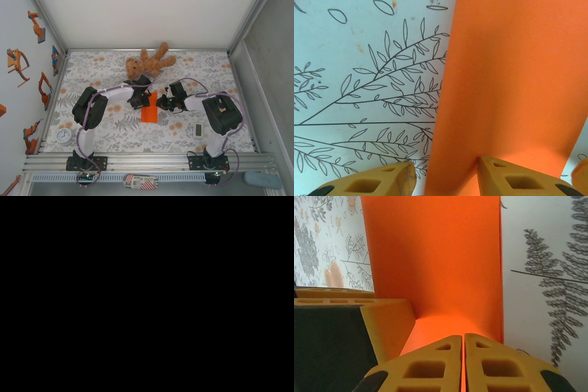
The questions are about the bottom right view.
Input: vertical distance from gripper axis to the paper near x=427, y=228 (gripper frame)?
Output: Up by 1.4 inches.
Input: Robot, how far forward along the gripper's pointing direction is the paper near x=427, y=228 from your fingertips?
Output: Approximately 1.7 inches.
Input: what's the side-to-side gap from the fingers to the paper near x=427, y=228
Output: Left by 0.7 inches.
